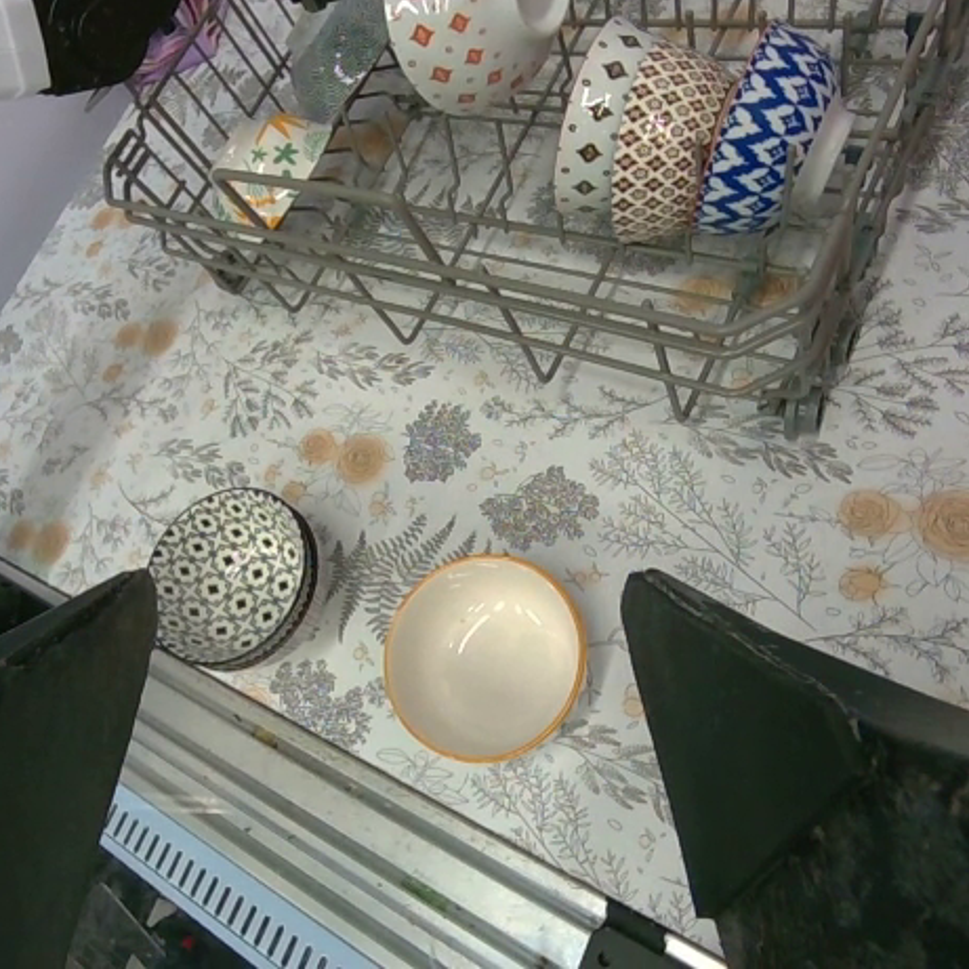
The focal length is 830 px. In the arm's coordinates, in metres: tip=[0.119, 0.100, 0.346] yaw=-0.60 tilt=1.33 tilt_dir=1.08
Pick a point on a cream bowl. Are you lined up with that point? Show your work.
Cream bowl: at (484, 648)
Spot straight below the gripper: (663, 758)
Gap right in the image ≈ -0.088 m
Gap up in the image ≈ 0.062 m
Image right, in the arm's axes = (cos(yaw), sin(yaw)) = (cos(-0.60), sin(-0.60)) = (0.825, -0.565)
Image up, in the arm's axes = (-sin(yaw), cos(yaw)) = (0.565, 0.825)
Move = gap right · image right + gap up · image up = -0.088 · (0.825, -0.565) + 0.062 · (0.565, 0.825) = (-0.038, 0.101) m
New position = tip + move = (0.119, 0.100) + (-0.038, 0.101) = (0.081, 0.201) m
Distance to move = √((-0.038)² + 0.101²) = 0.108 m
Lined up (within 0.02 m)? 0.108 ≥ 0.02, so no
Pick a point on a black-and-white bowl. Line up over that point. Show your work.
Black-and-white bowl: at (232, 564)
Spot straight below the gripper: (663, 758)
Gap right in the image ≈ -0.238 m
Gap up in the image ≈ 0.122 m
Image right, in the arm's axes = (cos(yaw), sin(yaw)) = (cos(-0.60), sin(-0.60)) = (0.825, -0.565)
Image up, in the arm's axes = (-sin(yaw), cos(yaw)) = (0.565, 0.825)
Move = gap right · image right + gap up · image up = -0.238 · (0.825, -0.565) + 0.122 · (0.565, 0.825) = (-0.127, 0.235) m
New position = tip + move = (0.119, 0.100) + (-0.127, 0.235) = (-0.008, 0.335) m
Distance to move = √((-0.127)² + 0.235²) = 0.267 m
Lined up before the move (within 0.02 m)? 0.267 ≥ 0.02, so no
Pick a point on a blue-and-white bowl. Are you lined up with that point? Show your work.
Blue-and-white bowl: at (789, 85)
Spot straight below the gripper: (663, 758)
Gap right in the image ≈ 0.120 m
Gap up in the image ≈ 0.301 m
Image right, in the arm's axes = (cos(yaw), sin(yaw)) = (cos(-0.60), sin(-0.60)) = (0.825, -0.565)
Image up, in the arm's axes = (-sin(yaw), cos(yaw)) = (0.565, 0.825)
Move = gap right · image right + gap up · image up = 0.120 · (0.825, -0.565) + 0.301 · (0.565, 0.825) = (0.269, 0.181) m
New position = tip + move = (0.119, 0.100) + (0.269, 0.181) = (0.388, 0.281) m
Distance to move = √(0.269² + 0.181²) = 0.324 m
Lined up (within 0.02 m)? 0.324 ≥ 0.02, so no
